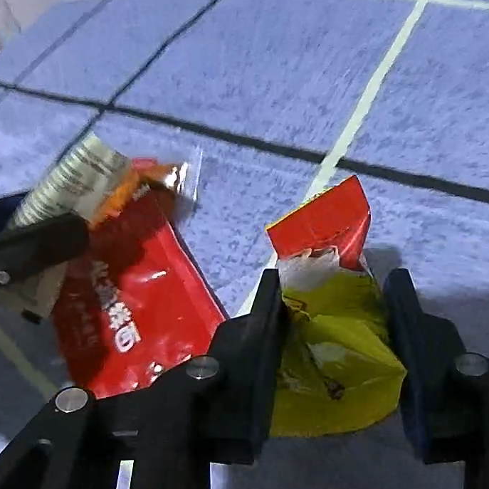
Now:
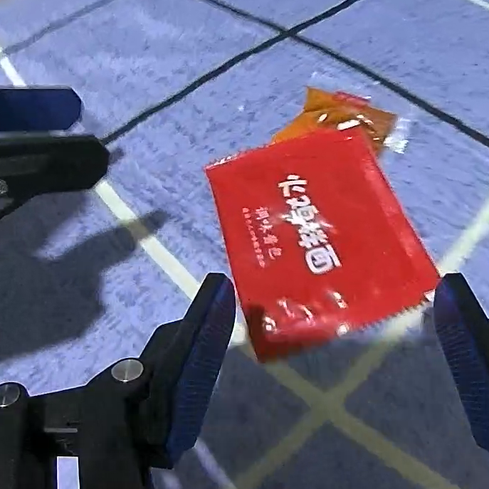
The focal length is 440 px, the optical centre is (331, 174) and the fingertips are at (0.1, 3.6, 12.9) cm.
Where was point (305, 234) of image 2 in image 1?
[113, 316]
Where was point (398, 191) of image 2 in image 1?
[194, 245]
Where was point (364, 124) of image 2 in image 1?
[155, 186]
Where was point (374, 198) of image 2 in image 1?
[165, 263]
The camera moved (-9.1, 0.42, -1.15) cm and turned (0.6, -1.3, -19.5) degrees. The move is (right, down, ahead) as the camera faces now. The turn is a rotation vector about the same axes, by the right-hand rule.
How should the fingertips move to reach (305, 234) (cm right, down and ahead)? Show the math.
Match in image 1: (113, 316)
Lens distortion: too large to triangulate
Estimated depth: about 17.1 cm
Right of the camera = (x - centre x) * depth / focal length = (305 - 331) * 17.1 / 440 = -1.0 cm
Down from the camera = (y - centre y) * depth / focal length = (234 - 174) * 17.1 / 440 = 2.3 cm
From the fingertips = (right, down, depth) - fingertips = (-1.0, 2.3, 17.1) - (0.1, 3.6, 12.9) = (-1.1, -1.3, 4.2) cm
If I closed now, would that point be between the fingertips? no
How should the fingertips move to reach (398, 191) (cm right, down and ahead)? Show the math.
Match in image 1: (194, 245)
Lens distortion: small
Without the rotation = (194, 245) rotated by (-0.6, 1.3, 19.5) degrees = (188, 201)
Shift in x = 188 - 398 = -210 px
Pixels from centre = 188 - 331 = -143 px
Depth = (focal length * move right - pixels from centre * move ahead) / shift = (440 * (-9.1) - (-143) * (-1.15)) / (-210) = (-4004 - 164.45) / (-210) = -4168.45 / (-210) = 19.8 cm
Right of the camera = (x - centre x) * depth / focal length = (398 - 331) * 19.8 / 440 = 3.0 cm
Down from the camera = (y - centre y) * depth / focal length = (191 - 174) * 19.8 / 440 = 0.8 cm
From the fingertips = (right, down, depth) - fingertips = (3.0, 0.8, 19.8) - (0.1, 3.6, 12.9) = (2.9, -2.8, 6.9) cm
If I closed now, would that point be between the fingertips? no
